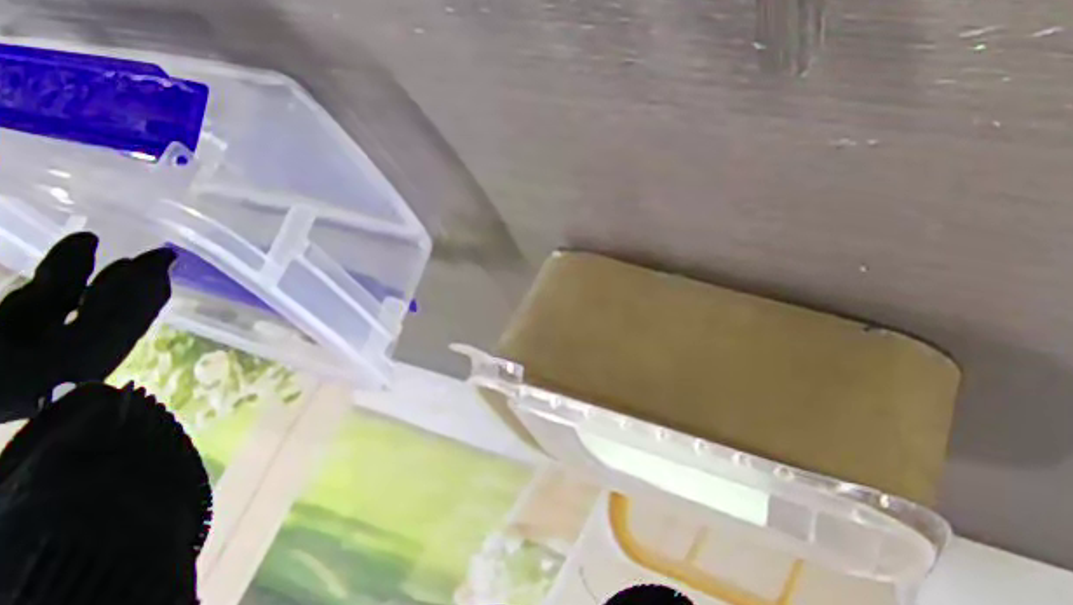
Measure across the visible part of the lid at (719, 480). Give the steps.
Real span: about 14.6 cm
Endpoints: (504, 405), (935, 556)
Span in the image = sqrt((935 - 504)^2 + (556 - 405)^2) = 457 px
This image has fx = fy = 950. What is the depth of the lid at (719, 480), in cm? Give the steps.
Distance = focal length * real span / span in the image = 950 * 14.6 / 457 = 30.4 cm
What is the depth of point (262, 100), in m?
0.305
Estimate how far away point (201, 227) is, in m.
0.291
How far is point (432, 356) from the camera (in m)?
0.568
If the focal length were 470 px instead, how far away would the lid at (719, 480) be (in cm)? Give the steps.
Distance = focal length * real span / span in the image = 470 * 14.6 / 457 = 15.0 cm
